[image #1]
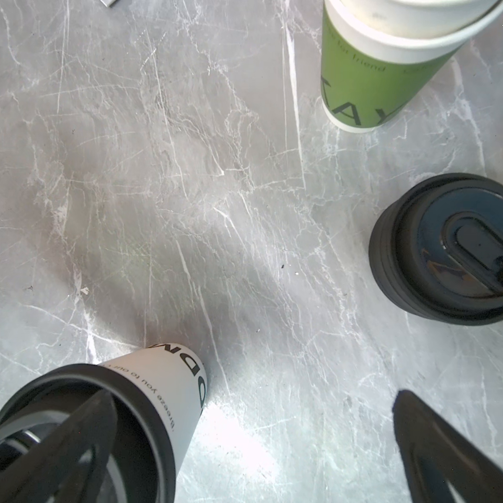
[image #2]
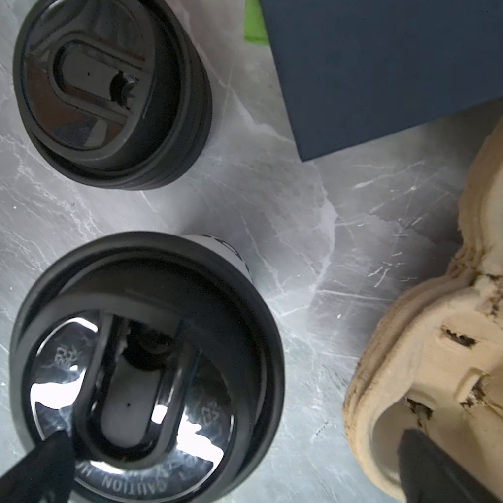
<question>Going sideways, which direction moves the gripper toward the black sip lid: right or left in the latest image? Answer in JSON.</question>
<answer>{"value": "left"}</answer>
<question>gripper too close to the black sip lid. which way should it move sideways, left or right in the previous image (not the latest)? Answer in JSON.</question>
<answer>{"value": "left"}</answer>
